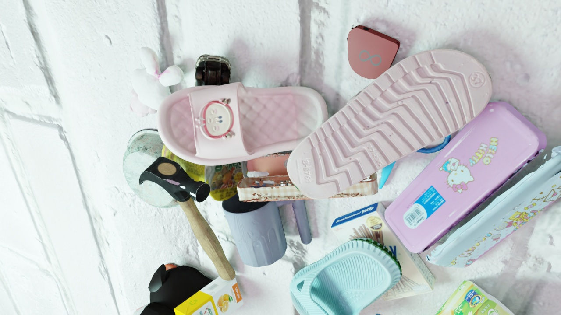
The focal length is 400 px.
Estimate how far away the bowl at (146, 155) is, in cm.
70.3
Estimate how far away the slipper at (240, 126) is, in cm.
51.7
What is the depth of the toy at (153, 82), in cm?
61.4
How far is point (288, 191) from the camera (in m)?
0.50
